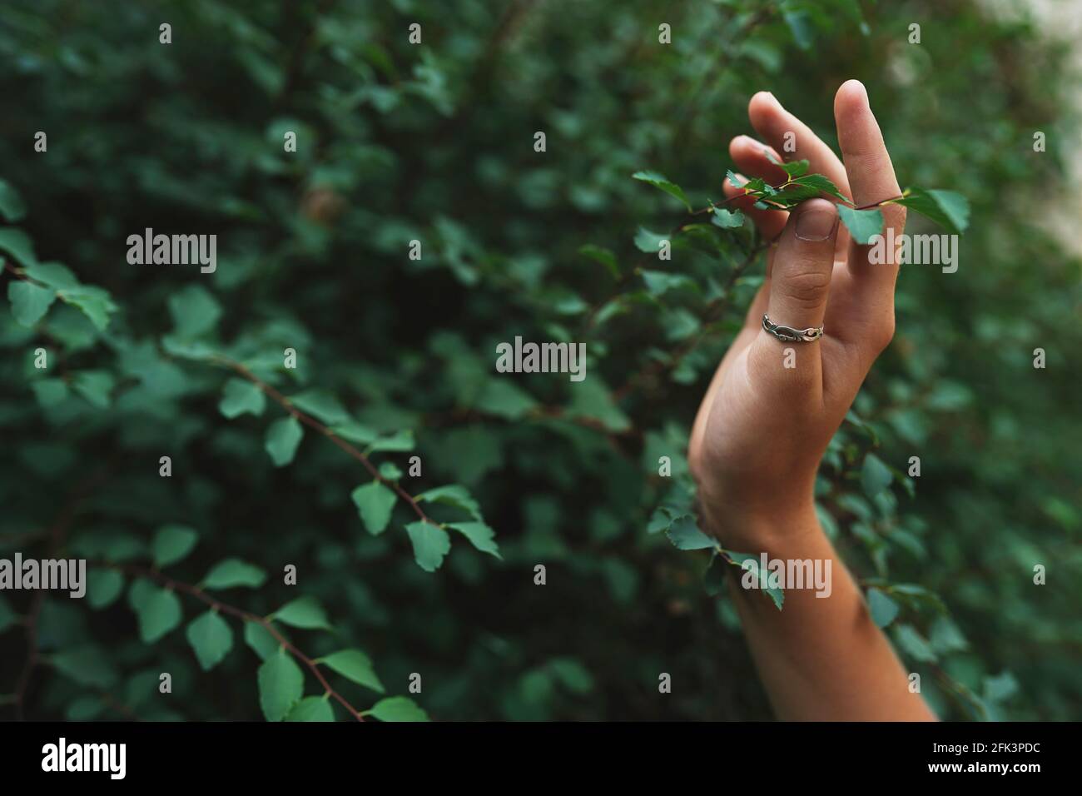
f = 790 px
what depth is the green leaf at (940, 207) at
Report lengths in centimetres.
27.3 cm.

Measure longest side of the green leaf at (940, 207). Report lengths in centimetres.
2.4 cm.

